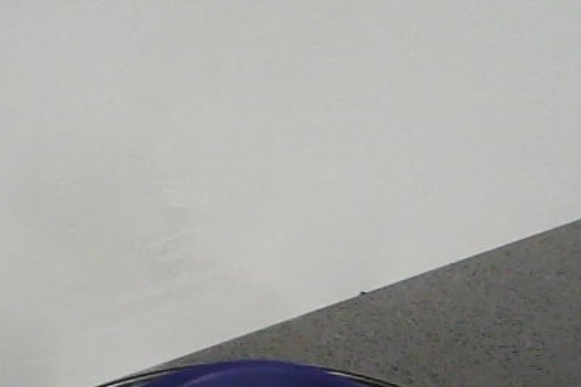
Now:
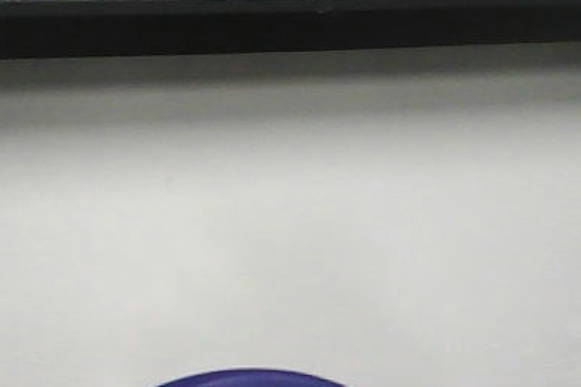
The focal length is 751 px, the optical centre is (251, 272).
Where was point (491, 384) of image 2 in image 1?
[85, 280]
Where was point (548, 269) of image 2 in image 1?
[115, 124]
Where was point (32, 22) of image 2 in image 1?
out of view
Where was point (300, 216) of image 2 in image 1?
out of view
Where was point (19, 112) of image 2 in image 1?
out of view
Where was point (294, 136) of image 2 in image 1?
out of view
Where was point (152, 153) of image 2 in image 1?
out of view
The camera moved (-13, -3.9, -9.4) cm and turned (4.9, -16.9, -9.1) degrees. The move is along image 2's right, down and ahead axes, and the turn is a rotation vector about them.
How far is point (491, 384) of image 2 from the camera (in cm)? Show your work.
In image 1: (85, 280)
Lens distortion: small
Corrected for the turn = (85, 280) rotated by (-4.9, 16.9, 9.1) degrees = (304, 335)
Shift in x = 304 - 491 = -187 px
Pixels from centre = 304 - 251 = 53 px
Depth = (focal length · move right - pixels from centre · move ahead) / shift = (751 · (-13) - 53 · (-9.4)) / (-187) = (-9763 - (-498.2)) / (-187) = -9264.8 / (-187) = 49.5 cm
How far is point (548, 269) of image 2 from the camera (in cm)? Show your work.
In image 1: (115, 124)
Lens distortion: small
Corrected for the turn = (115, 124) rotated by (-4.9, 16.9, 9.1) degrees = (358, 189)
Shift in x = 358 - 548 = -190 px
Pixels from centre = 358 - 251 = 107 px
Depth = (focal length · move right - pixels from centre · move ahead) / shift = (751 · (-13) - 107 · (-9.4)) / (-190) = (-9763 - (-1005.8)) / (-190) = -8757.2 / (-190) = 46.1 cm
